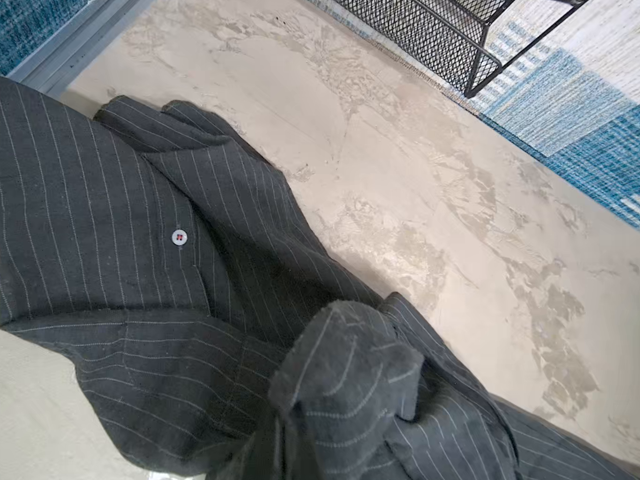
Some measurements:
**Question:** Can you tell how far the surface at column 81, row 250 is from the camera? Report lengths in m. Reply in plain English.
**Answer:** The estimated depth of the surface at column 81, row 250 from the camera is 0.201 meters.

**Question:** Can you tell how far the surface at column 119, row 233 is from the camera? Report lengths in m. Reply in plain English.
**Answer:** The estimated depth of the surface at column 119, row 233 from the camera is 0.216 meters.

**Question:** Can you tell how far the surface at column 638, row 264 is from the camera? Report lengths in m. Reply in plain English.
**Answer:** The estimated depth of the surface at column 638, row 264 from the camera is 0.533 meters.

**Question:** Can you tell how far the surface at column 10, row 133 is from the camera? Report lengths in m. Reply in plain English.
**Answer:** The estimated depth of the surface at column 10, row 133 from the camera is 0.191 meters.

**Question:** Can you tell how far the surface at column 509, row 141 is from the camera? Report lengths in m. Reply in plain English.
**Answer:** The estimated depth of the surface at column 509, row 141 from the camera is 0.535 meters.

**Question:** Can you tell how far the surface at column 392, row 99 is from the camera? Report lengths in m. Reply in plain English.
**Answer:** The estimated depth of the surface at column 392, row 99 from the camera is 0.431 meters.

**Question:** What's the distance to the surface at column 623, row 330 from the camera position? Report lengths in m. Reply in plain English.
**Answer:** Looking through the camera, the surface at column 623, row 330 is about 0.471 meters away.

